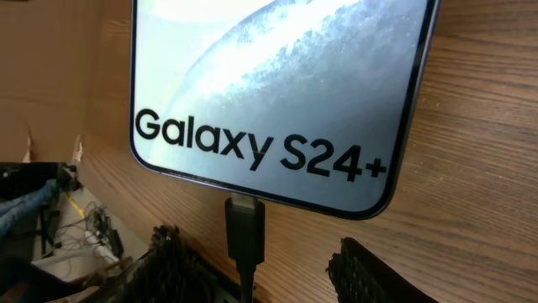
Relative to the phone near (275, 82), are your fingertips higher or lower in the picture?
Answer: Lower
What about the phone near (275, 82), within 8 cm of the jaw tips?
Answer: Yep
